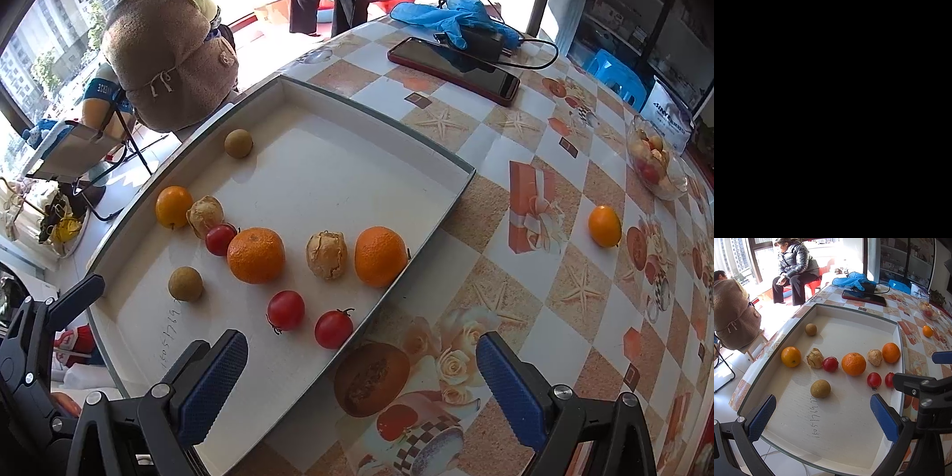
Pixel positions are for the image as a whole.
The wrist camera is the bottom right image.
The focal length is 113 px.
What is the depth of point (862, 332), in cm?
23.3
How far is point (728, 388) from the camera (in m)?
0.765
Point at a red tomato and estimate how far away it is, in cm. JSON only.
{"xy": [830, 364], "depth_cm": 16.9}
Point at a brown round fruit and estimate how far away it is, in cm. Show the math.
Location: (820, 388)
Opposite edges: (810, 389), (830, 389)
Size in pixels = 830 - 810 = 20 px
Real size ≈ 2.8 cm
Depth = focal length * real size / size in pixels = 113 * 2.8 / 20 = 15.8 cm
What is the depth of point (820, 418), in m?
0.142
